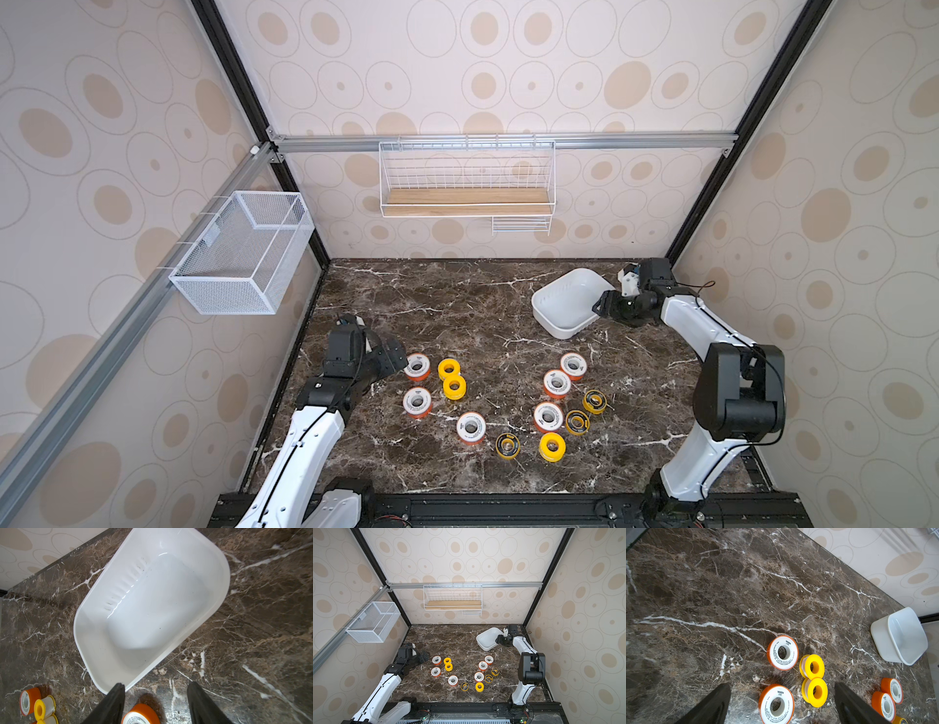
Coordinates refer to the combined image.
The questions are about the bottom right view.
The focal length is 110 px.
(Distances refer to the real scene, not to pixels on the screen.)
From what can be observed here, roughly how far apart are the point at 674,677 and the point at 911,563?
2.693 feet

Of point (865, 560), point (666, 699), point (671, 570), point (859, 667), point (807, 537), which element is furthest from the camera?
point (865, 560)

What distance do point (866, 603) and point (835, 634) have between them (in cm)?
24.2

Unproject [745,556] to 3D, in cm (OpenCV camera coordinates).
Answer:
(-9.5, -17.3, 29.2)

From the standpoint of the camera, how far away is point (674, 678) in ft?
0.62

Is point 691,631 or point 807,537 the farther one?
point 807,537

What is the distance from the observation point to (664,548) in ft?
0.74

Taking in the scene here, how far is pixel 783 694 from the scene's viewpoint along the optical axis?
0.23m

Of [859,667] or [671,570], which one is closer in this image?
[671,570]

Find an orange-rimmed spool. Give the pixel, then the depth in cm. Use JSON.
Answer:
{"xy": [777, 704], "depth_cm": 24.1}

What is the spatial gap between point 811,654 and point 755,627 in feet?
0.54

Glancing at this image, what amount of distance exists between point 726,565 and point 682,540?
0.320 feet

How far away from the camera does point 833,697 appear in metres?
0.29

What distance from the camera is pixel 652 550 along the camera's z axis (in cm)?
21.7

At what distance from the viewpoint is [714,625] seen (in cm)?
22.8

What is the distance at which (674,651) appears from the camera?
195 mm

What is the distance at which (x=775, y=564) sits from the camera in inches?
12.74

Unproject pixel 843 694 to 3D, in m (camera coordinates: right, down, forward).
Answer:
(0.046, 0.048, 0.081)
